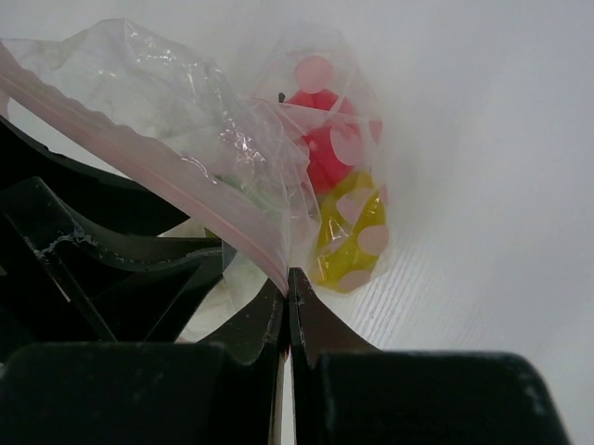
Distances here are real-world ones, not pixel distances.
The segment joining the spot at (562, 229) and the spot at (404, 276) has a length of 14.3 centimeters.
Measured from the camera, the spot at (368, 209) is 30.0 centimeters away.
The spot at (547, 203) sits 31.2 centimeters from the camera.
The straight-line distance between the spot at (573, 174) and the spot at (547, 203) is 3.3 centimeters.
